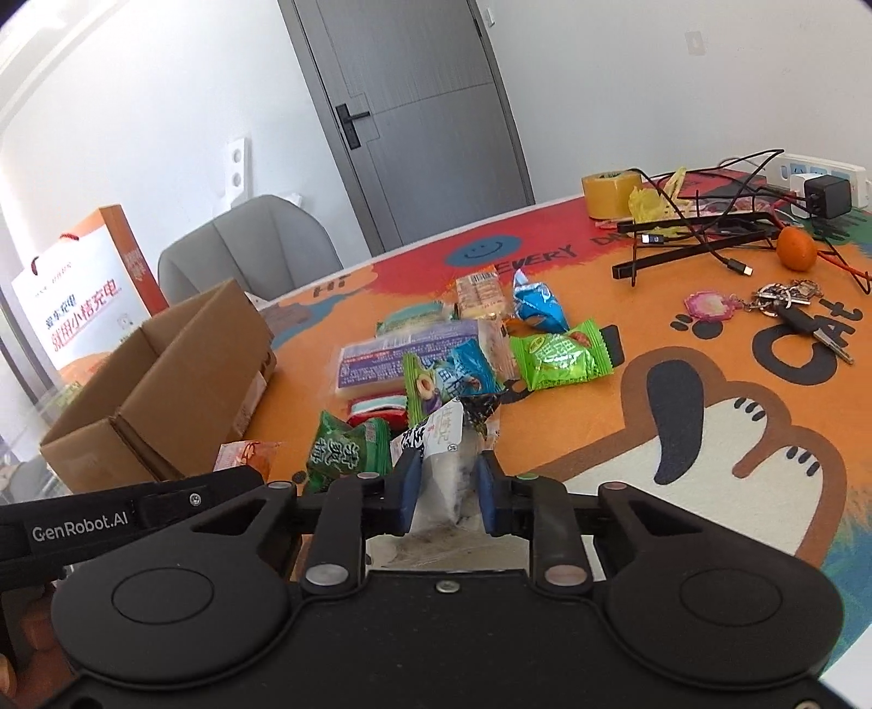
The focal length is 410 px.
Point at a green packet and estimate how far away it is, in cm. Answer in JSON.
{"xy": [549, 360], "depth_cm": 23.4}
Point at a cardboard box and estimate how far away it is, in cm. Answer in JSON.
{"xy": [156, 414], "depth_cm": 20.2}
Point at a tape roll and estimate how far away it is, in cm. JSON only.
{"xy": [606, 190], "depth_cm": 43.2}
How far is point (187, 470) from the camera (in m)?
0.212
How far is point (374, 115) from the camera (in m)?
1.621
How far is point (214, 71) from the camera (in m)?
1.324
